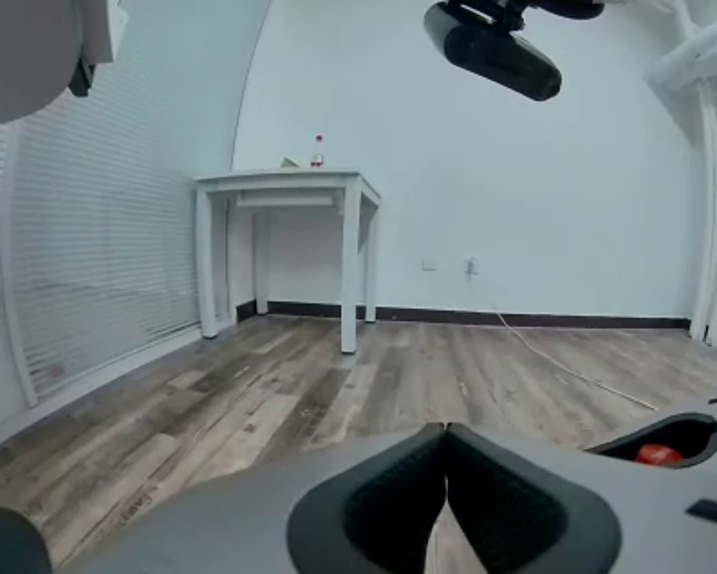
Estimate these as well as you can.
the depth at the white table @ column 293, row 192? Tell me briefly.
116 centimetres from the camera.
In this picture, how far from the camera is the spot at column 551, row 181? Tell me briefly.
Depth: 132 centimetres.
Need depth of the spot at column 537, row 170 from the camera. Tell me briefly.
About 134 centimetres.
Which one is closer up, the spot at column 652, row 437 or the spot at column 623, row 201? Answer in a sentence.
The spot at column 652, row 437 sits closer.
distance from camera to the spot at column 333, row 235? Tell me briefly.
168 centimetres from the camera.
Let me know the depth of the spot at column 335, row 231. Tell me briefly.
168 centimetres from the camera.
